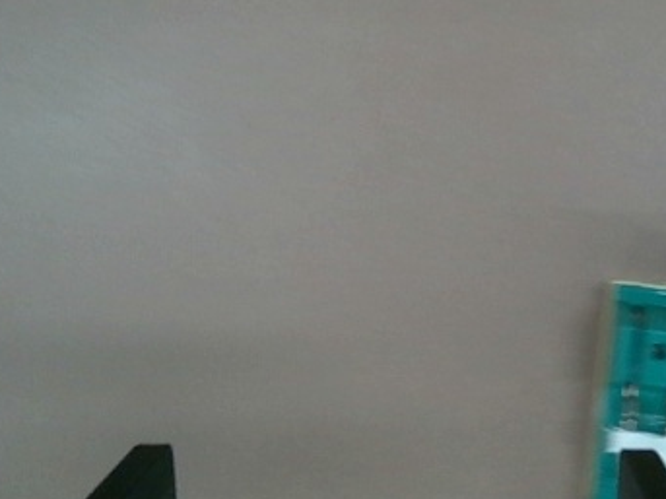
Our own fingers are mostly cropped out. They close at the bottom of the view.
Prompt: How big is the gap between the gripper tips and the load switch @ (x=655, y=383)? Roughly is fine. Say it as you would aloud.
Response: Twenty-three centimetres.

